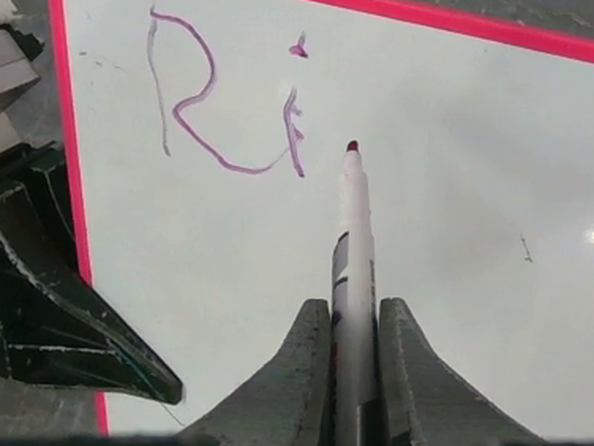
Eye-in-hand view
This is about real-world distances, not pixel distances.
d(point (421, 124), point (297, 426)) = 153mm.
d(point (484, 222), point (114, 193)) = 150mm.
d(point (582, 166), point (323, 49)) = 90mm.
point (582, 166) depth value = 202mm.
measured depth of point (421, 124) = 218mm.
